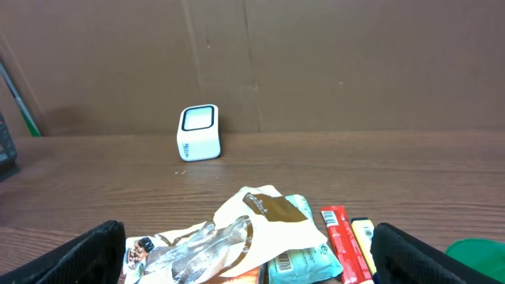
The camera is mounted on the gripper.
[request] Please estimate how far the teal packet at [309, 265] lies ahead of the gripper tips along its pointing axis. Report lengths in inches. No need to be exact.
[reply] roughly 5in
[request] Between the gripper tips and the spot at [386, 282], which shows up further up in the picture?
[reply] the gripper tips
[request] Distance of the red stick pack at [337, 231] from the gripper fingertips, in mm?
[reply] roughly 262mm
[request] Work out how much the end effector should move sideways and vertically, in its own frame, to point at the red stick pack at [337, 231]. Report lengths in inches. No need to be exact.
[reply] 4in right / 6in down
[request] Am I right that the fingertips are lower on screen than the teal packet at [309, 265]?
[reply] no
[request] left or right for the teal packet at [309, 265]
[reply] right
